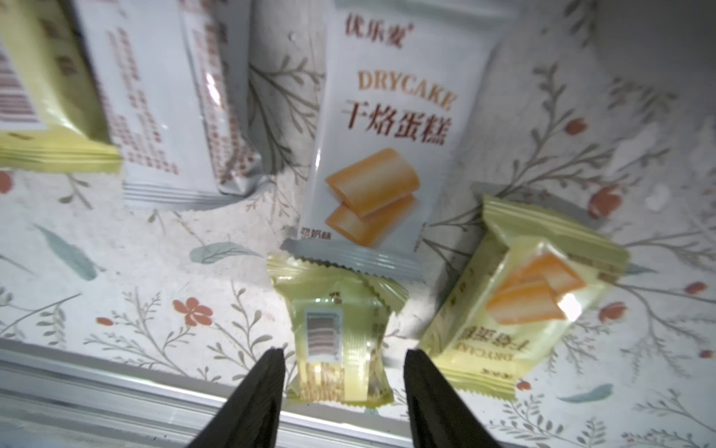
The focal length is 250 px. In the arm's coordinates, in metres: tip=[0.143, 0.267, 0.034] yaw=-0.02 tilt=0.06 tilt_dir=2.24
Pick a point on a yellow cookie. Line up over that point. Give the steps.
Yellow cookie: at (336, 310)
Spot straight below the gripper: (349, 349)
Gap right in the picture ≈ -0.004 m
Gap up in the picture ≈ 0.018 m
Picture right, in the arm's axes = (cos(yaw), sin(yaw)) = (cos(-0.02), sin(-0.02)) = (1.000, -0.020)
Picture up, in the arm's axes = (-sin(yaw), cos(yaw)) = (0.020, 1.000)
Move = gap right · picture right + gap up · picture up = -0.004 · (1.000, -0.020) + 0.018 · (0.020, 1.000) = (-0.004, 0.018) m
Target = tip + move = (0.143, 0.267) + (-0.004, 0.018) = (0.139, 0.285) m
Length of the move = √((-0.004)² + 0.018²) = 0.018 m
Lined up before moving (within 0.02 m)? 0.018 < 0.02, so yes
